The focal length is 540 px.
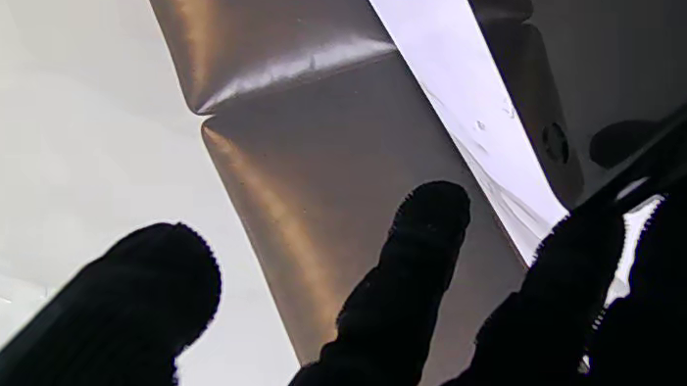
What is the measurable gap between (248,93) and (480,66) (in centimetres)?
19.2

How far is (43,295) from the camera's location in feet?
1.23

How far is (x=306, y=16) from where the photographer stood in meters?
0.48

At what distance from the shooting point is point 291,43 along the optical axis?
46.8cm

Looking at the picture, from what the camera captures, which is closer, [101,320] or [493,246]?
[101,320]

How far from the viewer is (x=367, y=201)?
16.39 inches

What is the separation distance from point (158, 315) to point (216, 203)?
327mm

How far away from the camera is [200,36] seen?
1.515 feet

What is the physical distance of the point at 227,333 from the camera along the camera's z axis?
0.37m

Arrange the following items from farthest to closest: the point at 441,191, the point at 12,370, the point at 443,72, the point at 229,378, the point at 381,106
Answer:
the point at 381,106 → the point at 443,72 → the point at 229,378 → the point at 441,191 → the point at 12,370

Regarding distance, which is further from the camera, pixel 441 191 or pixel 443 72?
pixel 443 72

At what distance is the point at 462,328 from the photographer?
384mm

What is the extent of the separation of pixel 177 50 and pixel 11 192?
160mm

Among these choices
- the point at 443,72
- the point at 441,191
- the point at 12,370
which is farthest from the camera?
the point at 443,72

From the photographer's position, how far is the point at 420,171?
0.43 m

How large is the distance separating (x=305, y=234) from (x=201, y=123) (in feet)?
0.40

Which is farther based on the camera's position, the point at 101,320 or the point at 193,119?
the point at 193,119

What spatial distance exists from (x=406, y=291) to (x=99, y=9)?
17.23 inches

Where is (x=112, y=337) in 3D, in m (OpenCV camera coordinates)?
(-0.032, 0.020, 0.079)

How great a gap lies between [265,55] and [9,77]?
0.618 ft

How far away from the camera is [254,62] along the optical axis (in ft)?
1.50

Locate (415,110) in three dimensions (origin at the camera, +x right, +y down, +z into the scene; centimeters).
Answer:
(6.3, -7.1, 45.7)

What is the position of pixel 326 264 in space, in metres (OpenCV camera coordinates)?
(-0.011, 0.052, 0.393)
